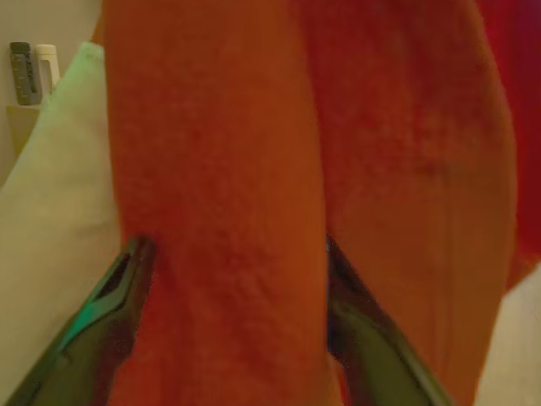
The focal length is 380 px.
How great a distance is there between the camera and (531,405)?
0.886 meters

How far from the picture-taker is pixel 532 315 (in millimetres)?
1214

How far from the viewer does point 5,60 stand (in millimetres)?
1221

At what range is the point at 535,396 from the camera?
2.997ft
